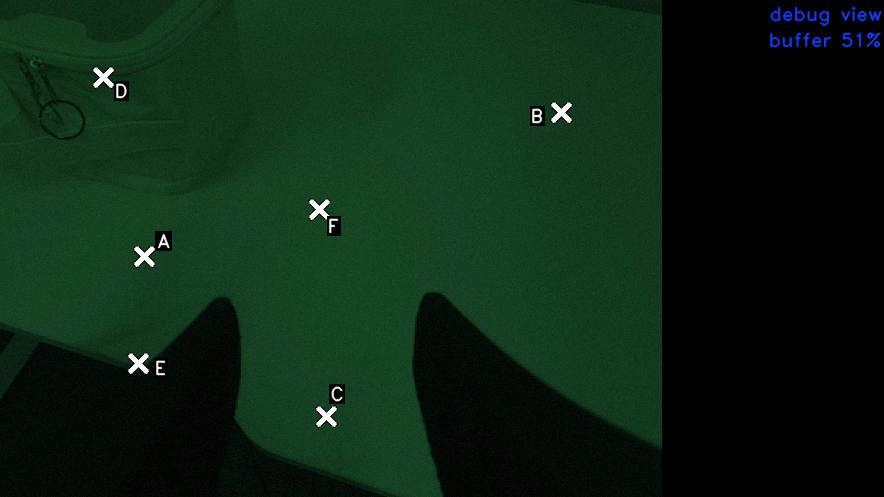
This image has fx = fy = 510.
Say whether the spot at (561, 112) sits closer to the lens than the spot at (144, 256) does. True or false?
False
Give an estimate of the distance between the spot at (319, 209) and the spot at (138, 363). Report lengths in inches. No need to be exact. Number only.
7
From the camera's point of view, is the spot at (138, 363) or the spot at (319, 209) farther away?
spot at (319, 209)
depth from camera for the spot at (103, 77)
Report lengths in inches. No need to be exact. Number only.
14
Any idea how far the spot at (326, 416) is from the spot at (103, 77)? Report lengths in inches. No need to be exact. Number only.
11
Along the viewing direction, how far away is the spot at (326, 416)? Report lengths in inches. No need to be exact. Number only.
13
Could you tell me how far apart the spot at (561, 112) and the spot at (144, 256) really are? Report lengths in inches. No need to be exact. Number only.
16
